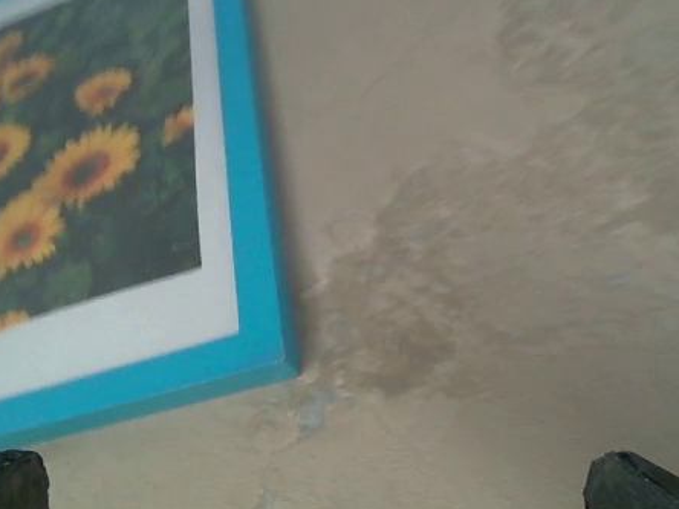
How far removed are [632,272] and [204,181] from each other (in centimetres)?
21.8

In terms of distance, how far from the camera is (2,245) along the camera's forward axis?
0.357 m

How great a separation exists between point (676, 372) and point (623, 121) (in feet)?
0.419

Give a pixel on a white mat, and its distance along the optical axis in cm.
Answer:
(98,340), 30.0 cm

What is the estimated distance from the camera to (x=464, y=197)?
290 millimetres

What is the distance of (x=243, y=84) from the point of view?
0.357 metres

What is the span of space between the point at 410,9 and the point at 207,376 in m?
0.257

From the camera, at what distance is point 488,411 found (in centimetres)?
23.1

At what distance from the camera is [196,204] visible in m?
0.326

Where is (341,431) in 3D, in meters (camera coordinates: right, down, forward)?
(0.001, 0.072, 0.241)

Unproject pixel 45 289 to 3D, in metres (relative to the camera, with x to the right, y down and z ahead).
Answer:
(-0.167, 0.020, 0.331)

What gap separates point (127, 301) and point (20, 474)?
233mm

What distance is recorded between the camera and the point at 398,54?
0.360m

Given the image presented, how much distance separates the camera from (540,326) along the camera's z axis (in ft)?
0.800

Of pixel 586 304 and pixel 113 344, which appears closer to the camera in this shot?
pixel 586 304

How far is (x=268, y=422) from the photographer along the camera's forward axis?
25.2 cm

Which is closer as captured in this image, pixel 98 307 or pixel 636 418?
pixel 636 418

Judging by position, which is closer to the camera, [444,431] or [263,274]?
[444,431]
